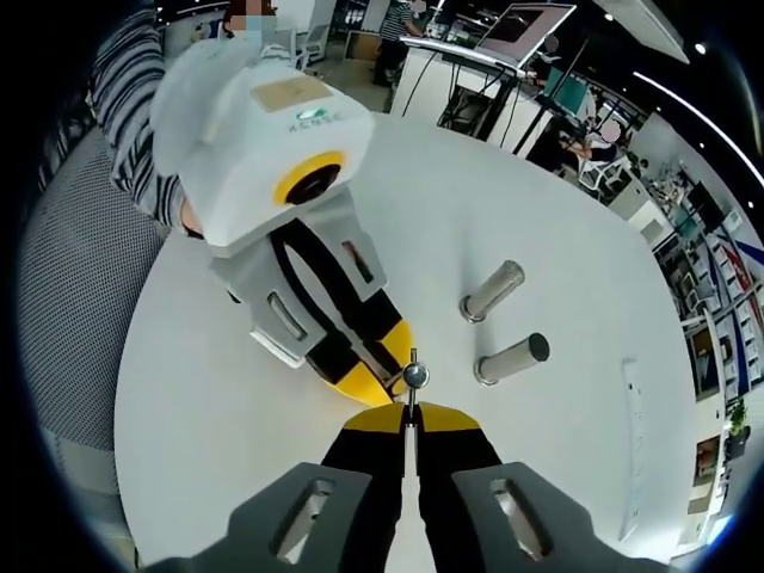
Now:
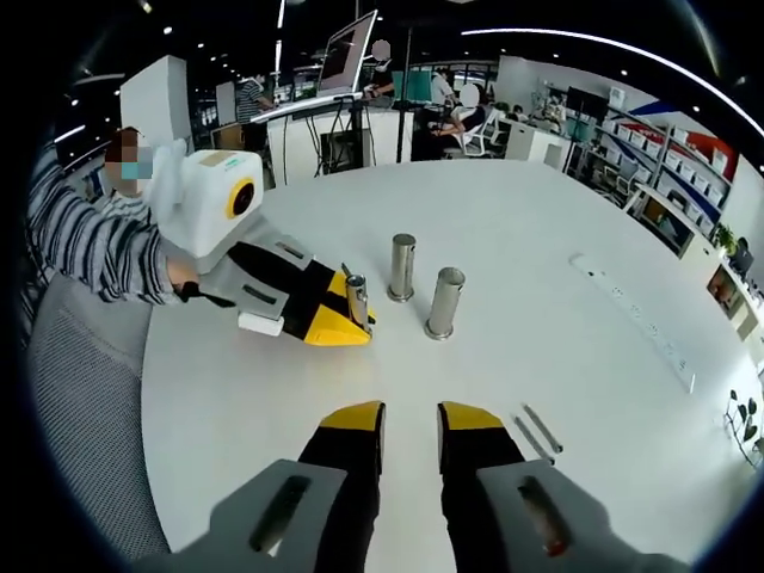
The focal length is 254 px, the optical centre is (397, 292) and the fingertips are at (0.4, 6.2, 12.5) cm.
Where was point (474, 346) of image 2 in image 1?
[507, 408]
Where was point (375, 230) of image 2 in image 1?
[477, 222]
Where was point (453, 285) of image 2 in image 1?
[534, 357]
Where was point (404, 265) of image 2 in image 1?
[497, 293]
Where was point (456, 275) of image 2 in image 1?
[545, 348]
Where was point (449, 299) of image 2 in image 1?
[520, 361]
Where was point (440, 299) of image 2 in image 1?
[512, 356]
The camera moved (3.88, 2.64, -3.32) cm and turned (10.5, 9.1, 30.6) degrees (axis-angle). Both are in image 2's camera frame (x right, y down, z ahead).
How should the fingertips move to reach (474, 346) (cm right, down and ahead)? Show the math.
Same point in image 1: (507, 408)
Lens distortion: too large to triangulate
Depth by eye ≈ 21.2 cm
Right of the camera ≈ 6.7 cm
Down from the camera ≈ 4.8 cm
From the fingertips = (right, down, depth) − fingertips = (6.7, 4.8, 21.2) − (0.4, 6.2, 12.5) = (6.3, -1.4, 8.7) cm
If I closed now, would that point be between the fingertips? no
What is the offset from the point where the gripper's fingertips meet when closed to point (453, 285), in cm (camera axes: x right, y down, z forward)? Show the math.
Same point in image 1: (534, 357)
Lens distortion: too large to triangulate
Depth by eye ≈ 17.5 cm
Right of the camera = (x − centre x) × depth ÷ focal length = (453 − 397) × 17.5 ÷ 254 = 3.9 cm
Down from the camera = (y − centre y) × depth ÷ focal length = (285 − 292) × 17.5 ÷ 254 = -0.5 cm
From the fingertips = (right, down, depth) − fingertips = (3.9, -0.5, 17.5) − (0.4, 6.2, 12.5) = (3.5, -6.7, 5.0) cm
If I closed now, would that point be between the fingertips? no
